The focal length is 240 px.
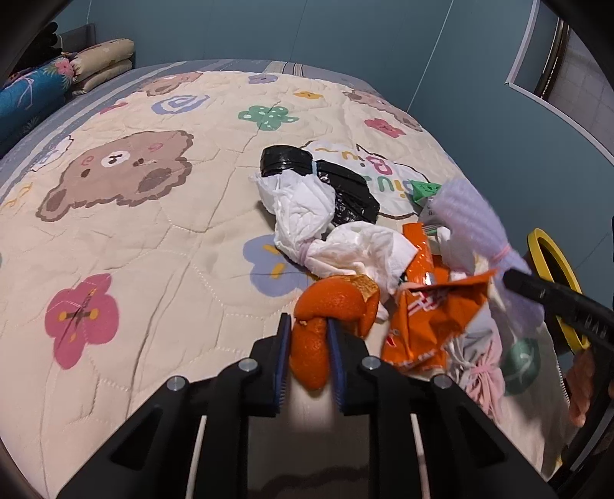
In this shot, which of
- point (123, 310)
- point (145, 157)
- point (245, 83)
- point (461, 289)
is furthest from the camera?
point (245, 83)

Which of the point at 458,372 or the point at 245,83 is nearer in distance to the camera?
the point at 458,372

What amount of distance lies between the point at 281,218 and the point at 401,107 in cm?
169.9

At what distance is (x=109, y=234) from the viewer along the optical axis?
153 millimetres

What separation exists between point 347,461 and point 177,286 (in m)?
0.153

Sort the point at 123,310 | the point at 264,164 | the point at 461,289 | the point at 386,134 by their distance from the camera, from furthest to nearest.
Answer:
1. the point at 386,134
2. the point at 264,164
3. the point at 123,310
4. the point at 461,289

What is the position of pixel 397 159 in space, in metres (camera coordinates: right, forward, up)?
(0.139, 0.319, 0.156)

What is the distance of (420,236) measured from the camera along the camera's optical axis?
0.507ft

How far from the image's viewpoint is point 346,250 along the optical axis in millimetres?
151

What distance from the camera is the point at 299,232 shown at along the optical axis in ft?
0.528

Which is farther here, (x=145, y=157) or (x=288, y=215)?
(x=145, y=157)

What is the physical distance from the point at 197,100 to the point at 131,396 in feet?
1.538

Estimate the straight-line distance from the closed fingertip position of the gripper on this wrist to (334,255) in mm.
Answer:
49

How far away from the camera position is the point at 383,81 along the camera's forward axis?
1.175 meters

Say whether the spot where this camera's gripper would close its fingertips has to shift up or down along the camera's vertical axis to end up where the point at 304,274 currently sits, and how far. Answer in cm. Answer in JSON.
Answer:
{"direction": "up", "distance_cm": 2.5}

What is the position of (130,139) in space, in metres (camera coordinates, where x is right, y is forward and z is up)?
(-0.263, 0.243, 0.181)

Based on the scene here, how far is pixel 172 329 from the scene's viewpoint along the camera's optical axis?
0.407 feet

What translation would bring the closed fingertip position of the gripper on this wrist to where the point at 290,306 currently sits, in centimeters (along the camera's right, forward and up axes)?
(-1.0, 2.3, 0.5)

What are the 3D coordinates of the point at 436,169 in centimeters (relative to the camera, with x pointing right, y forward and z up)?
(21.7, 33.2, 15.4)

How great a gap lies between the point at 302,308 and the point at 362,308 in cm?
3.1

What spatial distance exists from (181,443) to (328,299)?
0.092m

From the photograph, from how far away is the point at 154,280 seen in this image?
14.1 centimetres

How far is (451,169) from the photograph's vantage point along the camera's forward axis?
1.155 ft

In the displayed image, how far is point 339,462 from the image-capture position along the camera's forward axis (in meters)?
0.093

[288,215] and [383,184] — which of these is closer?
[288,215]

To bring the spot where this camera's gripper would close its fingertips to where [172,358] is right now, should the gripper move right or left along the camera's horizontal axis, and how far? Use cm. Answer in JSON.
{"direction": "left", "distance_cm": 7.7}

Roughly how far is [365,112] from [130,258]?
1.573 ft
